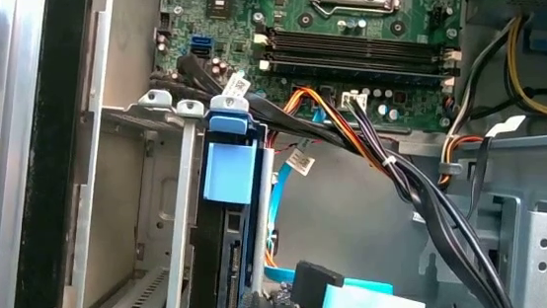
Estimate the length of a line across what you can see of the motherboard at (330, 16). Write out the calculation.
True size ~ 24.4 cm
Opposite edges: (161, 7), (459, 24)
Size in pixels = sqrt((459 - 161)**2 + (24 - 7)**2) = 298 px
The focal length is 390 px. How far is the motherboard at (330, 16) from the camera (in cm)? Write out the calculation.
Distance from the camera = focal length * true size / size in pixels = 390 * 24.4 / 298 = 31.9 cm
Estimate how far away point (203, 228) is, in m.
0.181
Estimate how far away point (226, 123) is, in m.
0.173
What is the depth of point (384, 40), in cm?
31.1
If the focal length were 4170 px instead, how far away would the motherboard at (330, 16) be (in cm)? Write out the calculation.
Distance from the camera = focal length * true size / size in pixels = 4170 * 24.4 / 298 = 341.4 cm
